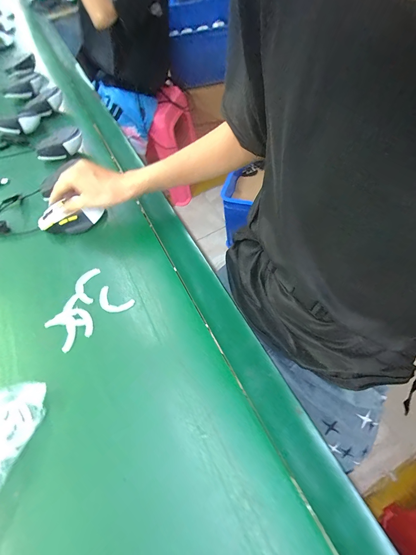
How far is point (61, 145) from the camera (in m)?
0.60
